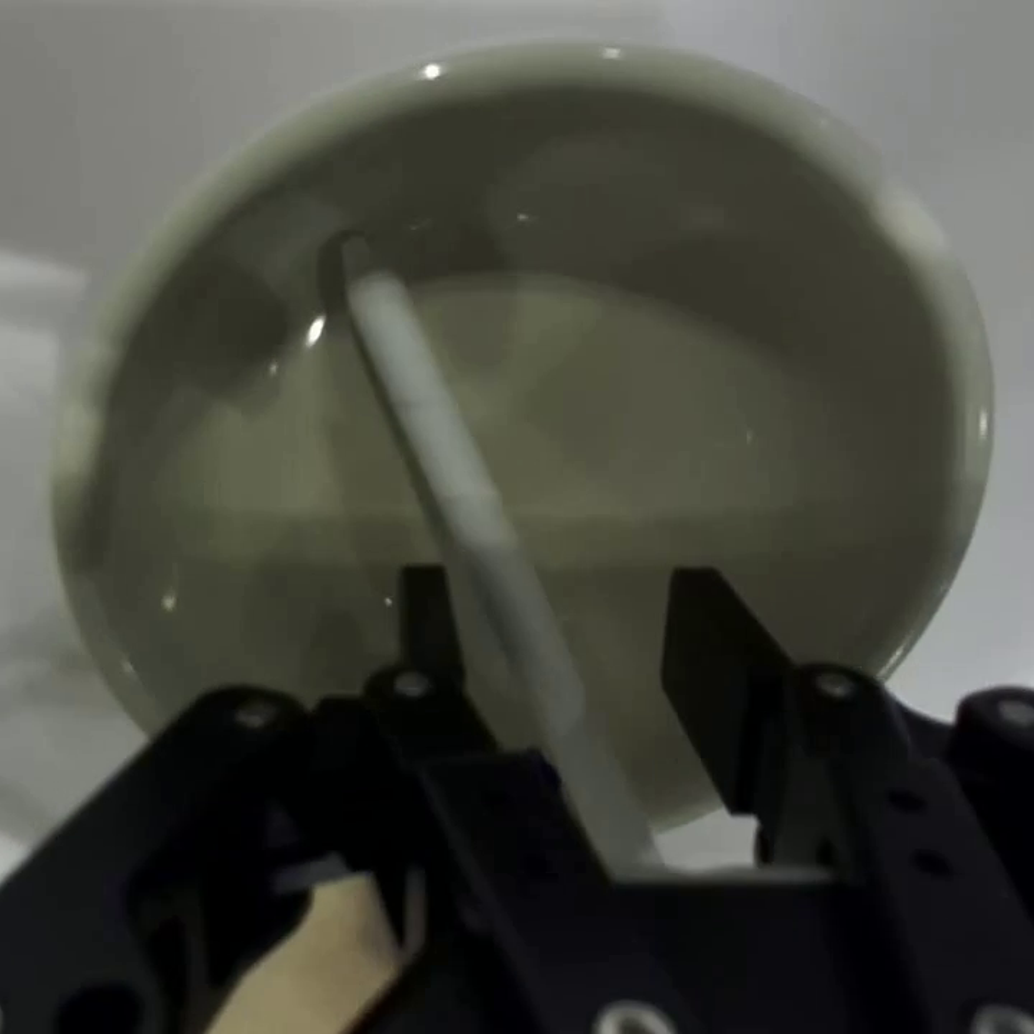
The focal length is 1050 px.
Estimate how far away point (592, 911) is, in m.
0.08
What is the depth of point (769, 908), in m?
0.09
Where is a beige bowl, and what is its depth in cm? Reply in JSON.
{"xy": [691, 289], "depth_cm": 18.4}
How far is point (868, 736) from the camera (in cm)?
11.3
